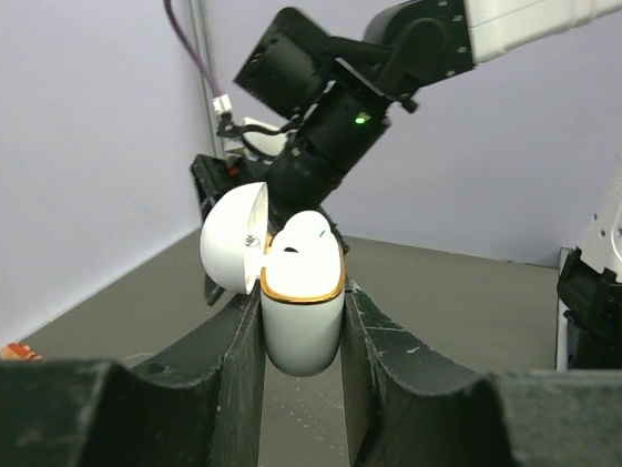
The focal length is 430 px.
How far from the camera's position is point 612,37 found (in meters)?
0.620

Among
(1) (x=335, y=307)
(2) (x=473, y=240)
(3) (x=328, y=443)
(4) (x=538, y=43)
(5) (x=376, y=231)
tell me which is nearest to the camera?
(1) (x=335, y=307)

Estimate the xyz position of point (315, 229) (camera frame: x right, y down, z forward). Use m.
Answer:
(0.001, -0.001, 0.132)

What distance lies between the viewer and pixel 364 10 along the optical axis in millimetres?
753

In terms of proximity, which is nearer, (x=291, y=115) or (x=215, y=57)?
(x=291, y=115)

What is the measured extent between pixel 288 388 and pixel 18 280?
46.4cm

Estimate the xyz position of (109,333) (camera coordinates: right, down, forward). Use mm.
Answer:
(-306, 151, 645)

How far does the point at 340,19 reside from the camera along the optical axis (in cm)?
77.5

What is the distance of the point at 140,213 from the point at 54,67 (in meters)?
0.299

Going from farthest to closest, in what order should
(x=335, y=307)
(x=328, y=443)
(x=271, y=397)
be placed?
(x=271, y=397) > (x=328, y=443) > (x=335, y=307)

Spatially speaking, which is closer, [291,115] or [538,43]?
[291,115]

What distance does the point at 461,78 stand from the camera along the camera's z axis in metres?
0.721

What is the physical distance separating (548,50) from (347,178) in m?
0.403

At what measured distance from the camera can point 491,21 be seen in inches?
12.03

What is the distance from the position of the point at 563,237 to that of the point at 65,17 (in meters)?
0.907

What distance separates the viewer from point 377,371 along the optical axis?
0.074 metres

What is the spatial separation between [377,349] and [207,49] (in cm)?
95.5

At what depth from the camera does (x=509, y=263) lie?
0.745 m

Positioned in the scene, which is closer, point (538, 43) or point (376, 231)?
point (538, 43)

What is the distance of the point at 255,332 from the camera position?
0.345 feet

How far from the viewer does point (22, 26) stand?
0.613 metres

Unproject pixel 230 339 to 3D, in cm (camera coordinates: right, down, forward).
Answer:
(-1.7, 2.2, 9.1)

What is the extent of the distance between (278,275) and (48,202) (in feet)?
2.332
